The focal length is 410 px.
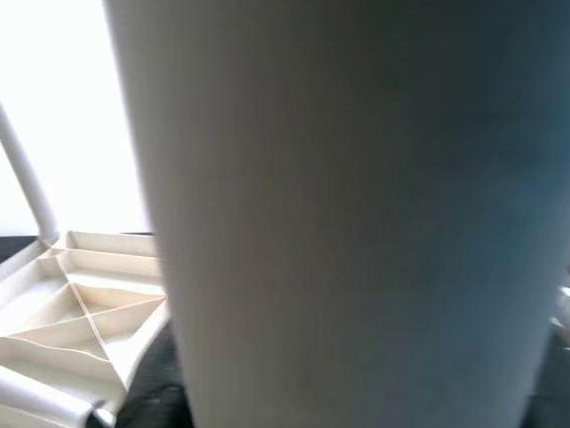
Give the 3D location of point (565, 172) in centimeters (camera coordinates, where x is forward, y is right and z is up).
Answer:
(5.2, 3.6, 0.5)

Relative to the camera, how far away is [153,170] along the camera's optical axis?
6.3 centimetres

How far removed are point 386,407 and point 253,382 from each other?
0.067 ft

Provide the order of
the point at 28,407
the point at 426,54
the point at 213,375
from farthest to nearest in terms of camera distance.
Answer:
the point at 28,407, the point at 213,375, the point at 426,54

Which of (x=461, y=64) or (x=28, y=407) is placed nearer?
(x=461, y=64)

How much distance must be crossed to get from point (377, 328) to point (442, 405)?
0.057ft

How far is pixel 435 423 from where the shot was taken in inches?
2.42

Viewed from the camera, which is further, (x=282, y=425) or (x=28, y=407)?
(x=28, y=407)

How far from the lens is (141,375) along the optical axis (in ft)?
0.243

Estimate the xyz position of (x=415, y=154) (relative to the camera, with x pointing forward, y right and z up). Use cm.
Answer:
(4.9, 1.6, 0.7)

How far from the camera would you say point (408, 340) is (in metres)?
0.057

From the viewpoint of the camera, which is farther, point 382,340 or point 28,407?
point 28,407

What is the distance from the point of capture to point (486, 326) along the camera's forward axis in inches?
2.25

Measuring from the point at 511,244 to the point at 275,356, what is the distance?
0.036 m

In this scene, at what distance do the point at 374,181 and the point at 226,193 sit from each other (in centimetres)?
2.0

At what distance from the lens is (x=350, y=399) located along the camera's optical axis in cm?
6.1

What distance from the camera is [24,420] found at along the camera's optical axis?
425 mm

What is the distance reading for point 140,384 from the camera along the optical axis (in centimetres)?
7.2

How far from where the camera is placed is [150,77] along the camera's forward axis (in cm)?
5.7

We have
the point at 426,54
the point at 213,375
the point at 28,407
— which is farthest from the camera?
the point at 28,407

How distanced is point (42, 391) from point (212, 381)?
1.530ft

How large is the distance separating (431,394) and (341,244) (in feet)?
0.091

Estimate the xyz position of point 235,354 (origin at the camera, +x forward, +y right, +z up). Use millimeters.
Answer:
(63, -8, -22)
